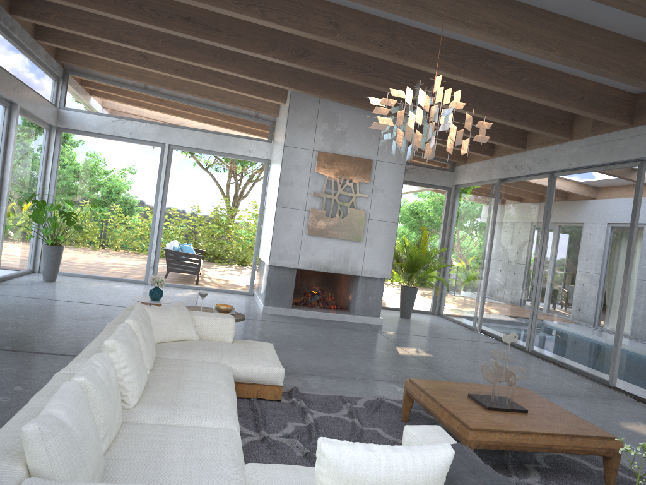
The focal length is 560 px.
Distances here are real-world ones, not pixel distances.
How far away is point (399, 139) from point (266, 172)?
25.1 ft

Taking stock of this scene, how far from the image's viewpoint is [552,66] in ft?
21.0

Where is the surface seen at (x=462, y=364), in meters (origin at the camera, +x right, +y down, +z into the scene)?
(1.72, 1.50, 6.89)

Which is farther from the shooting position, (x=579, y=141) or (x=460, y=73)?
(x=579, y=141)

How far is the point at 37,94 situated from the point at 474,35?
7116 millimetres

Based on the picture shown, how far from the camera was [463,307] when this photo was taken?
10608 mm

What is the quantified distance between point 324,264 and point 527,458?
216 inches

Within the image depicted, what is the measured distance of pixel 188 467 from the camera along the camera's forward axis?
2.38 metres

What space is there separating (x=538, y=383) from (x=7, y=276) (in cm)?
795

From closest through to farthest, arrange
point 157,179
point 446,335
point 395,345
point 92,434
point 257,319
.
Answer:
point 92,434
point 395,345
point 257,319
point 446,335
point 157,179

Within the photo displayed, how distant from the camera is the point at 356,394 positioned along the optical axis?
496 cm

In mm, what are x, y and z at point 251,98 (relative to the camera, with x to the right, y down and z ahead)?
(-1317, -2639, 10289)

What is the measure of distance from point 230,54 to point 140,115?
321 centimetres

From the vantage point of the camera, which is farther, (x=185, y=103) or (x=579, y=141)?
(x=185, y=103)

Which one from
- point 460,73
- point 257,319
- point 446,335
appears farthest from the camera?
point 446,335

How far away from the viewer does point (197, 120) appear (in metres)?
10.7

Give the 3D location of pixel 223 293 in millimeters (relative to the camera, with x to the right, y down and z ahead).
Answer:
(-1915, 973, 10717)

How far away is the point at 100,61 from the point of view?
32.1 ft

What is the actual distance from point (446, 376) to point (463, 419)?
2768 mm

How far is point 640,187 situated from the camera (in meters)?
6.66

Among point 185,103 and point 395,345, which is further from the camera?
point 185,103

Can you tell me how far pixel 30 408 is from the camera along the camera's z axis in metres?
2.25

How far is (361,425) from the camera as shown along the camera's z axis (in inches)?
162
